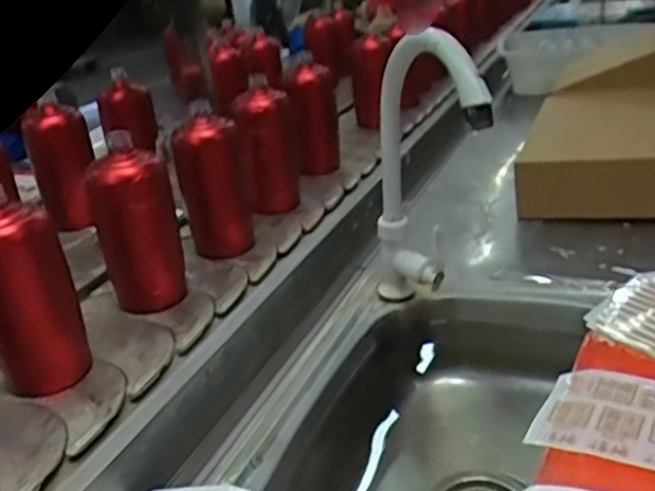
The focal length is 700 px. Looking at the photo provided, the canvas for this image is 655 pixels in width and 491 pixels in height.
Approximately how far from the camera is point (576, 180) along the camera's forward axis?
42.50 inches

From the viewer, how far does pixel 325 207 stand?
102.0 cm

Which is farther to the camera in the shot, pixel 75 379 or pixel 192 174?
pixel 192 174

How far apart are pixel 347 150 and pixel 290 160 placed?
0.18 meters

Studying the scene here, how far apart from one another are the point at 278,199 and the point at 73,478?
54.7cm

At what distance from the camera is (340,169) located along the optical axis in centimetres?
116.8

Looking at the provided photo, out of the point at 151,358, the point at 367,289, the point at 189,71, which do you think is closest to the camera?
the point at 151,358

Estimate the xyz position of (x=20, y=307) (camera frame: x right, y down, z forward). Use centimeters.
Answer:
(-26.5, 5.3, 62.1)

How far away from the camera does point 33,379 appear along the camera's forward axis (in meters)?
0.64

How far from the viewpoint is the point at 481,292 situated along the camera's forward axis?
803 mm

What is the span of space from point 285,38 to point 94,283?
63.19 inches

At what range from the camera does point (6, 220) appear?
0.61 m

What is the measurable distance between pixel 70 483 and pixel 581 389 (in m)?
0.41

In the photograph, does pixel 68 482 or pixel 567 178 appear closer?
pixel 68 482

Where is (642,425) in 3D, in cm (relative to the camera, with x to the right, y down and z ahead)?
(24.7, 14.1, 54.1)

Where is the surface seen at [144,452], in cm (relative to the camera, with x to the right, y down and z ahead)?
(-14.7, 16.6, 57.4)

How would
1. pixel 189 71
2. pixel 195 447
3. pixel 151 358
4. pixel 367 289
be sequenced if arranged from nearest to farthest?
1. pixel 195 447
2. pixel 151 358
3. pixel 367 289
4. pixel 189 71

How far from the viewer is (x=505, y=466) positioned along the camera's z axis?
2.156ft

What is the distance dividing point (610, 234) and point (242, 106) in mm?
513

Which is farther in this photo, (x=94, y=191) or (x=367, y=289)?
(x=367, y=289)

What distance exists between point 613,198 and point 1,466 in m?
0.88

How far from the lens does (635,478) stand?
487 millimetres

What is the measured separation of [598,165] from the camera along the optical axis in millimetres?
1011
